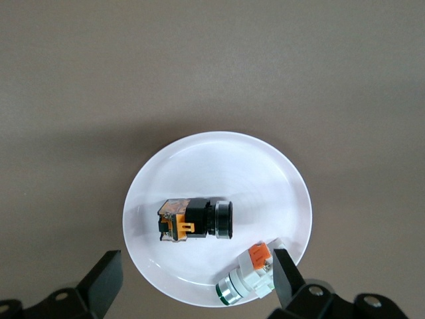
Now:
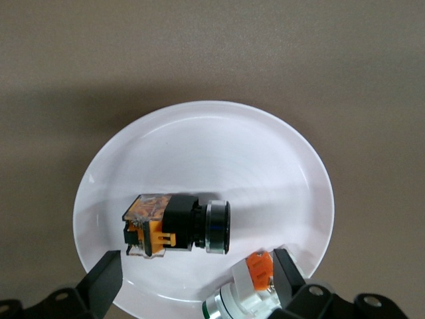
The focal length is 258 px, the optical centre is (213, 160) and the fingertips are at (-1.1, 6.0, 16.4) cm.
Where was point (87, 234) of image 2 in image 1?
[132, 227]
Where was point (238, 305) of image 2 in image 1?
[243, 282]
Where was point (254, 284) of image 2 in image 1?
[254, 265]
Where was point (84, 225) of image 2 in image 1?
[129, 221]
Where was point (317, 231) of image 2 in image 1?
[301, 226]
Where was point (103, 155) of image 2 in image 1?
[142, 172]
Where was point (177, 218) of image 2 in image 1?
[195, 213]
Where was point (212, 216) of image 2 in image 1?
[219, 212]
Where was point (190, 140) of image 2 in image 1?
[203, 159]
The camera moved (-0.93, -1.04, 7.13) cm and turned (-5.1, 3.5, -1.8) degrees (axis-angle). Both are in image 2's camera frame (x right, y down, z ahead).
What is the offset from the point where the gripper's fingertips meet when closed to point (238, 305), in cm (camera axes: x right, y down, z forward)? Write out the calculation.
Same point in image 1: (243, 282)
Lens distortion: small
With the camera's turn undone = (243, 282) rotated by (5.1, -3.5, 1.8) degrees = (223, 255)
Shift in y = 255 − 305 = -50 px
Pixels from centre = 255 − 160 = 95 px
Depth = (focal length × move down − pixels from centre × move ahead) / shift = (258 × (-1.04) − 95 × 7.13) / (-50) = (-268.32 − 677.35) / (-50) = -945.67 / (-50) = 18.9 cm
Right of the camera = (x − centre x) × depth / focal length = (238 − 213) × 18.9 / 258 = 1.8 cm
Down from the camera = (y − centre y) × depth / focal length = (305 − 160) × 18.9 / 258 = 10.6 cm
From the fingertips = (right, down, depth) − fingertips = (1.8, 10.6, 18.9) − (-1.1, 6.0, 16.4) = (2.9, 4.6, 2.5) cm
If I closed now, would that point be between the fingertips? no
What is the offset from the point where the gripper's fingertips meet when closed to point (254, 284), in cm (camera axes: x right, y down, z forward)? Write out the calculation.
Same point in image 1: (254, 265)
Lens distortion: small
With the camera's turn undone = (254, 265) rotated by (5.1, -3.5, 1.8) degrees = (234, 239)
Shift in y = 239 − 284 = -45 px
Pixels from centre = 239 − 160 = 79 px
Depth = (focal length × move down − pixels from centre × move ahead) / shift = (258 × (-1.04) − 79 × 7.13) / (-45) = (-268.32 − 563.27) / (-45) = -831.59 / (-45) = 18.5 cm
Right of the camera = (x − centre x) × depth / focal length = (254 − 213) × 18.5 / 258 = 2.9 cm
Down from the camera = (y − centre y) × depth / focal length = (284 − 160) × 18.5 / 258 = 8.9 cm
From the fingertips = (right, down, depth) − fingertips = (2.9, 8.9, 18.5) − (-1.1, 6.0, 16.4) = (4.0, 2.9, 2.1) cm
If I closed now, would that point be between the fingertips? no
